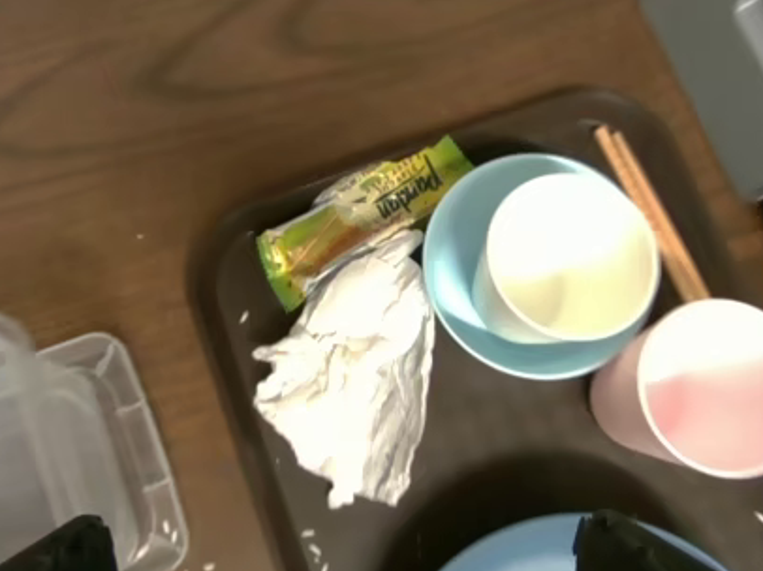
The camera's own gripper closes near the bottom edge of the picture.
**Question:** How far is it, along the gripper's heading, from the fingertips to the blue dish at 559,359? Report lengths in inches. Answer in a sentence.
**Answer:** The fingertips would draw even with the blue dish at 559,359 after a forward move of 7.8 inches.

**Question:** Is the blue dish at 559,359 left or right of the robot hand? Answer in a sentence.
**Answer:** To bring the tool in line with the blue dish at 559,359, nudge it right.

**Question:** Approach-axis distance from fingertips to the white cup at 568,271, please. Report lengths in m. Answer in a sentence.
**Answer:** The approach depth from the fingertips to the white cup at 568,271 is about 0.186 metres.

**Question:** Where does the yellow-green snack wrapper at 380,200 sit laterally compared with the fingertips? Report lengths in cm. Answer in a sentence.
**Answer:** I need to move sideways to line up with the yellow-green snack wrapper at 380,200, and the move is 2.4 centimetres right.

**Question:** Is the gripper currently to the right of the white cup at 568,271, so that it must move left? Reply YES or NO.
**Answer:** NO

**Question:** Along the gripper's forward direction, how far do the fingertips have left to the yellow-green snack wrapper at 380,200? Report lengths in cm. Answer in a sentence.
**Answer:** The axial distance from the jaws to the yellow-green snack wrapper at 380,200 is 28.9 centimetres.

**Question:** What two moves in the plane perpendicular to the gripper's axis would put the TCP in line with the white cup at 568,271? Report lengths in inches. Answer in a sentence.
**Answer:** In the gripper's frame, pointing the fingers straight at the white cup at 568,271 calls for a shift of 4.0 inches right and 1.0 inches down.

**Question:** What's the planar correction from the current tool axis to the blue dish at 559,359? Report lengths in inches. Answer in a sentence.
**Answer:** The alignment correction needed for the blue dish at 559,359 in the tool frame is 4.3 inches right and 3.0 inches down.

